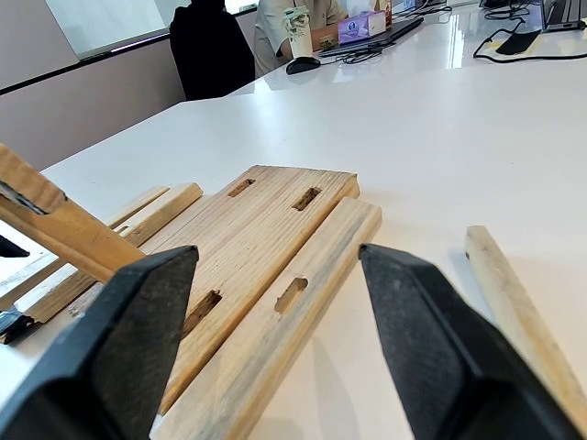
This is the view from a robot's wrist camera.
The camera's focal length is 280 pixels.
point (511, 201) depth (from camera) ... 217 millimeters
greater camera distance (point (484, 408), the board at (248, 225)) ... the board at (248, 225)
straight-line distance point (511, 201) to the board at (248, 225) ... 210 millimeters
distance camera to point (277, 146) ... 431 millimeters
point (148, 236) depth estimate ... 297 millimeters
